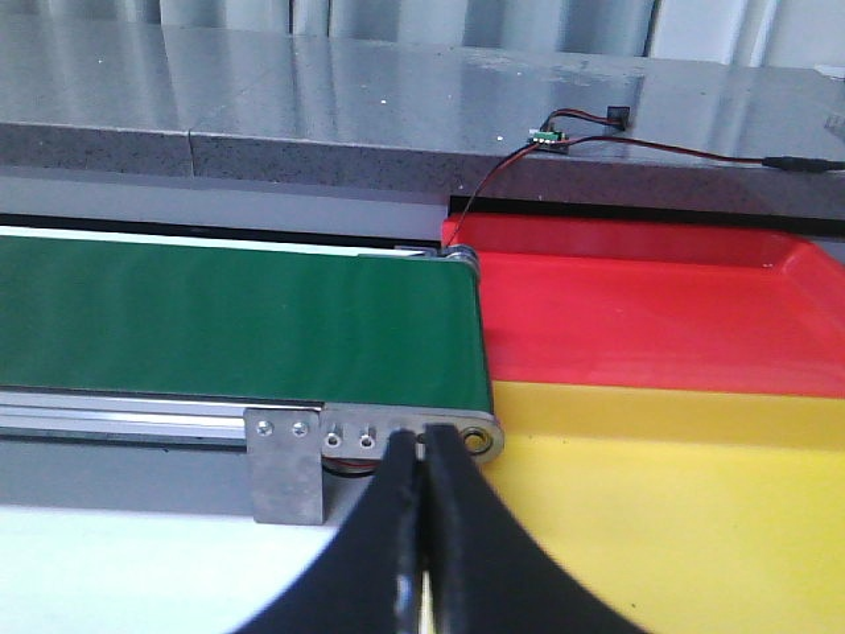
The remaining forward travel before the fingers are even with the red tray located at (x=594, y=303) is 0.389 meters.
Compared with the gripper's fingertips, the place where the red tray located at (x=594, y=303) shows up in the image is higher.
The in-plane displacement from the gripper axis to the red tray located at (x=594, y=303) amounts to 0.135 meters right and 0.112 meters down.
